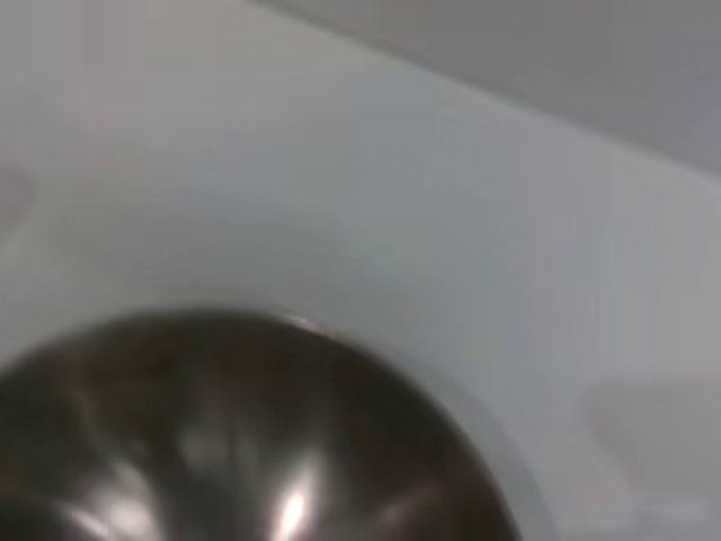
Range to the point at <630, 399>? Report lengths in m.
about 0.353 m
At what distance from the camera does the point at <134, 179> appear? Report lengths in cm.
about 39.6 cm
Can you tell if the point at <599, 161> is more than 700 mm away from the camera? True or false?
false
